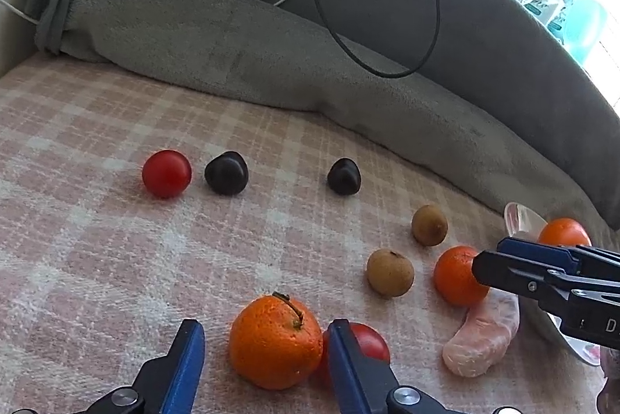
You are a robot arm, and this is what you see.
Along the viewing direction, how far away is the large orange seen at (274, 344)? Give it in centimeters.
12.2 centimeters
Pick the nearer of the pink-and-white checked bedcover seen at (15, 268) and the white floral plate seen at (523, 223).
the pink-and-white checked bedcover
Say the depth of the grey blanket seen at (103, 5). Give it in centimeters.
20.3 centimeters
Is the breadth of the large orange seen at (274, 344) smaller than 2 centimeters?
no
